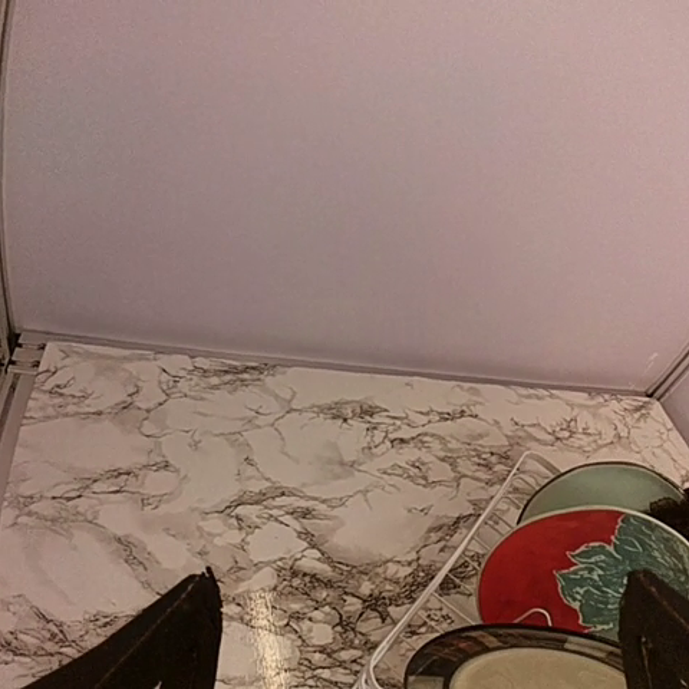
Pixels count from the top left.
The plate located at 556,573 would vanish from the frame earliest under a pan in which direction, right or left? left
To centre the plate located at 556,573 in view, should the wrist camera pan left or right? right
